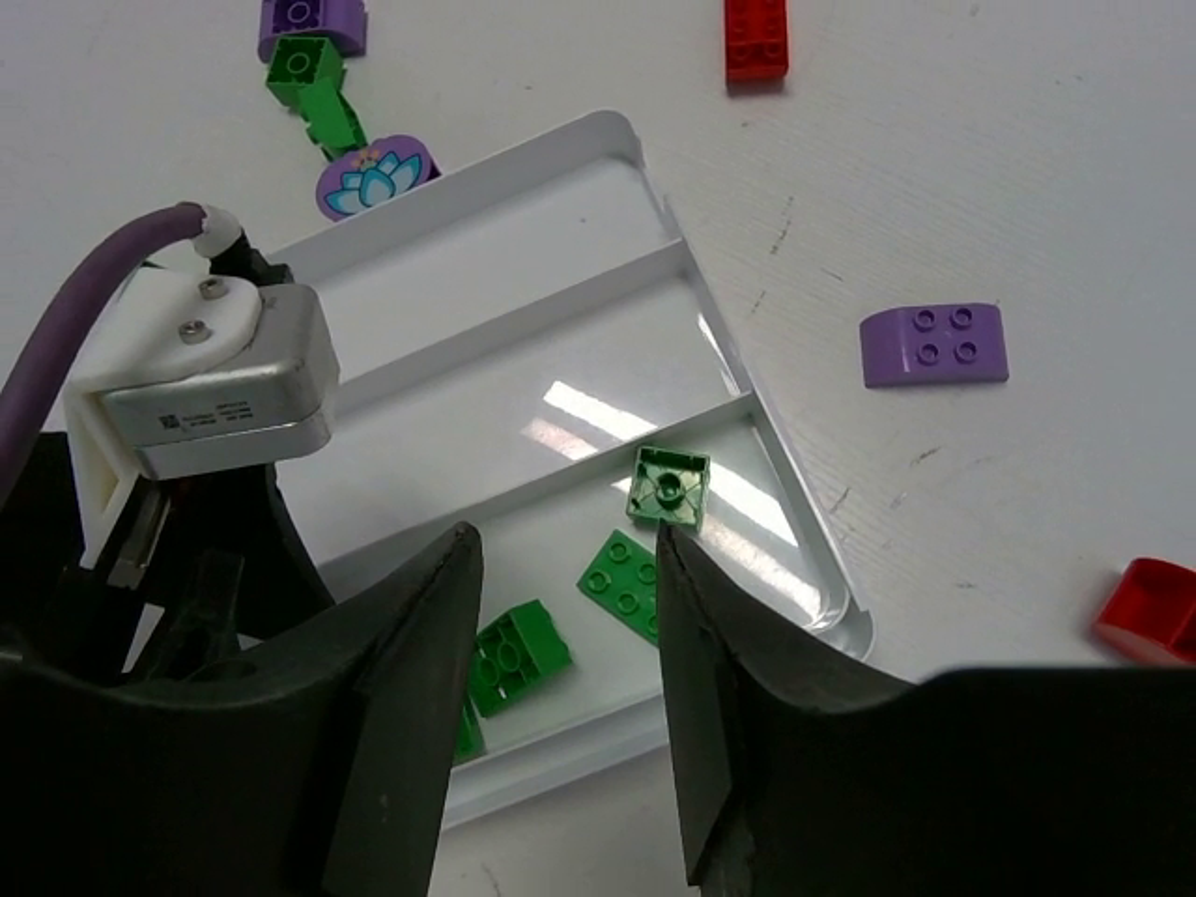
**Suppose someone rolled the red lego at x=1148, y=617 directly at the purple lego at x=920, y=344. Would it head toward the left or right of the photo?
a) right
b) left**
b)

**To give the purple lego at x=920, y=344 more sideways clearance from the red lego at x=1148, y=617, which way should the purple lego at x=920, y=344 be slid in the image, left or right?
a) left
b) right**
a)

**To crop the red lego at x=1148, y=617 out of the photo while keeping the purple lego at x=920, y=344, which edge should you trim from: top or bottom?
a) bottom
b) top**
a)

